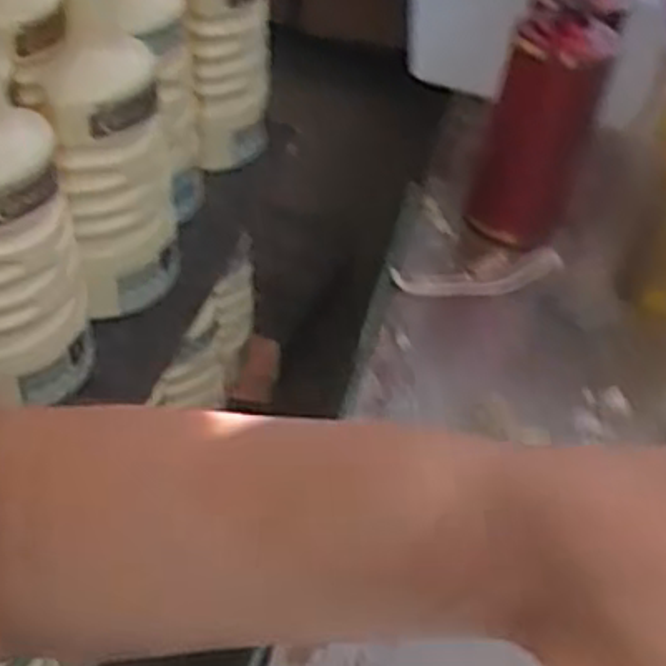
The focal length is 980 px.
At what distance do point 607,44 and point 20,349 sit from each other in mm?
501

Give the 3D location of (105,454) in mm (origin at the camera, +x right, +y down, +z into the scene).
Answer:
(-76, 40, 319)

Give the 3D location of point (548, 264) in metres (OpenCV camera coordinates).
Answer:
(0.173, -0.054, 0.801)

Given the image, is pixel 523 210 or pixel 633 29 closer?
pixel 633 29

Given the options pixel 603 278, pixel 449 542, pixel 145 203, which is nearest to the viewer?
pixel 449 542

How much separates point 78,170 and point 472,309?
34.9 centimetres

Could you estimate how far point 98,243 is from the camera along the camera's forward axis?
0.646 m

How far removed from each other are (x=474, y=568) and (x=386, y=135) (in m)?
1.503

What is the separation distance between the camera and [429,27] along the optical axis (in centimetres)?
107.2

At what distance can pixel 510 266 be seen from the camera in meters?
0.820

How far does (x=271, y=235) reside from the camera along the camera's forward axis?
1.711 metres

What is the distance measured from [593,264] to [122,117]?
0.392m

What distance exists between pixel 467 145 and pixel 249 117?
283 millimetres

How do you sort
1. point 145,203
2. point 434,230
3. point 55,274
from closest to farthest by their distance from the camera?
1. point 55,274
2. point 145,203
3. point 434,230

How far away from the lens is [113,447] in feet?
1.051

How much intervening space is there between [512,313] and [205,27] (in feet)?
1.081

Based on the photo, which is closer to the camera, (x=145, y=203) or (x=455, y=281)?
(x=145, y=203)

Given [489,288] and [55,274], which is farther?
[489,288]

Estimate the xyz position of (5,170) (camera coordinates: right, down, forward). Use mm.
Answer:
(-182, -91, 538)

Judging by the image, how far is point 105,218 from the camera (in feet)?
2.084

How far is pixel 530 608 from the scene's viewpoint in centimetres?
24.4

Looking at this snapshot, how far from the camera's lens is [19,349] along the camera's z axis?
573 millimetres

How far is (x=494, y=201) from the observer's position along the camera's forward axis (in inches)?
39.75
